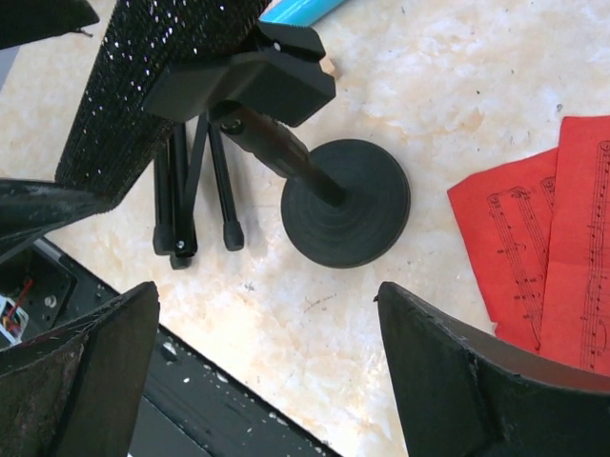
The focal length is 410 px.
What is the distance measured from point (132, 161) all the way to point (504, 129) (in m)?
0.270

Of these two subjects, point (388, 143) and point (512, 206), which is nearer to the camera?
point (512, 206)

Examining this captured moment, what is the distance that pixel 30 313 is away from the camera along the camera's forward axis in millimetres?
476

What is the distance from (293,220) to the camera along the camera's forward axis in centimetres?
35.8

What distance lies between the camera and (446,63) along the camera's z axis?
345 mm

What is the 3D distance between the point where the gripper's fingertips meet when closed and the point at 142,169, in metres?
0.086

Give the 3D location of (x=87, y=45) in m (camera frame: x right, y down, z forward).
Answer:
(-0.299, -0.252, 0.545)

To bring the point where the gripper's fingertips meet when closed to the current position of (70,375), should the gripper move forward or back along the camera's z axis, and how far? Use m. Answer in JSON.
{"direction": "back", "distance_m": 0.068}

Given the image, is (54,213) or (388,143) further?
(388,143)

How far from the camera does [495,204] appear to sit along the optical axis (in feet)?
1.013

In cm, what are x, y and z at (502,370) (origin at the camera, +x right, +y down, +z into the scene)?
(3.4, 2.5, 7.3)

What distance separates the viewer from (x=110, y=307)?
0.357 ft

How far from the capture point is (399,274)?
326mm

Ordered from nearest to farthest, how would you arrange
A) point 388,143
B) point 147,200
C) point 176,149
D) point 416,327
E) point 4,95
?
point 416,327 < point 388,143 < point 176,149 < point 147,200 < point 4,95

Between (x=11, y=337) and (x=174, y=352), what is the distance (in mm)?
258

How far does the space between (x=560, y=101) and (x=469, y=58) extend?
7.6 cm

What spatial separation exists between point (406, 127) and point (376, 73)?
2.37 inches

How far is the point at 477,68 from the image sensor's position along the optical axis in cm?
33.5

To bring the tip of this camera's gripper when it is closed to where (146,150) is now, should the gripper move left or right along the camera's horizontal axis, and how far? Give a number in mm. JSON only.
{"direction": "left", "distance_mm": 53}

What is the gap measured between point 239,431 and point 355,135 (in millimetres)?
275

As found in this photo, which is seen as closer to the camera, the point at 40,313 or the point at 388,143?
the point at 388,143

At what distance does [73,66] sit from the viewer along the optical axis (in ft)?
1.802

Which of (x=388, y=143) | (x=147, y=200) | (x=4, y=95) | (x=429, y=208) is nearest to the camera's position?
(x=429, y=208)

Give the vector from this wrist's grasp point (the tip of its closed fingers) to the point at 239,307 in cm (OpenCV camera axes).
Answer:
(-4.7, 5.2, 22.7)

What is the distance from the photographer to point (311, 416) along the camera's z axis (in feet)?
1.085

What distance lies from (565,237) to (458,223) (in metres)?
0.068

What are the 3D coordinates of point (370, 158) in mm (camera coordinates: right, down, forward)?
(53, -57, 341)
